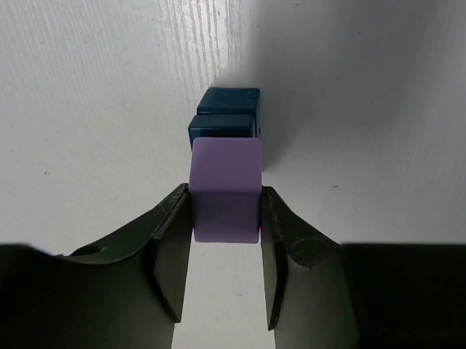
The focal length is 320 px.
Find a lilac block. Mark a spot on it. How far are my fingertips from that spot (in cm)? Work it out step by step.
Where the fingertips would meet: pixel (227, 192), depth ≈ 14.9 cm
Lilac block: pixel (225, 165), depth ≈ 13.8 cm
Forward = object depth − fingertip depth = 13.8 − 14.9 = -1.1 cm
Right of the fingertips ≈ 0.0 cm
Down from the fingertips ≈ -1.3 cm
Distance = √(forward² + right² + down²) = √((-1.1)² + 0.0² + (-1.3)²) = 1.7 cm
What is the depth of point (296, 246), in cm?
7.8
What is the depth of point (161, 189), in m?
0.23
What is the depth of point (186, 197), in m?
0.13
